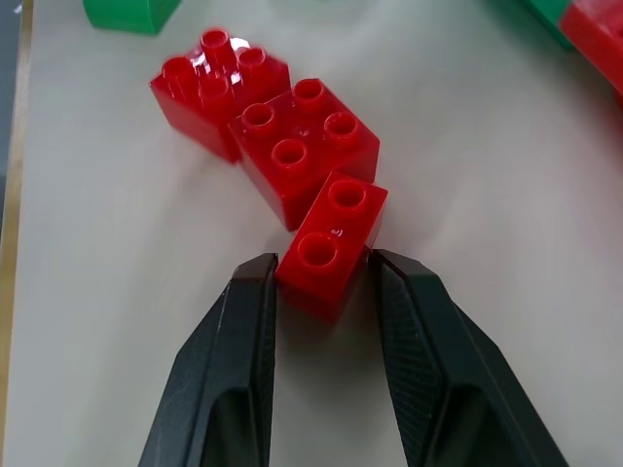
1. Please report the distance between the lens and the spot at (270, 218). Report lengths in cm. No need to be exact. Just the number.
11
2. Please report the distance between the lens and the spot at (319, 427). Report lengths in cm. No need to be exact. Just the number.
8
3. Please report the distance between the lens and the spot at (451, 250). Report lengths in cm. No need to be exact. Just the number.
10
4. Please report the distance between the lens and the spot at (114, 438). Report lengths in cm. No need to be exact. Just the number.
8
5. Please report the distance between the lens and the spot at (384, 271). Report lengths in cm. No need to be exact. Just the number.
9
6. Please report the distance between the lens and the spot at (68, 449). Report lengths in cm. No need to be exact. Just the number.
8
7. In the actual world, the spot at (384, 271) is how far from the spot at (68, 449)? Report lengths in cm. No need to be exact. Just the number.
8
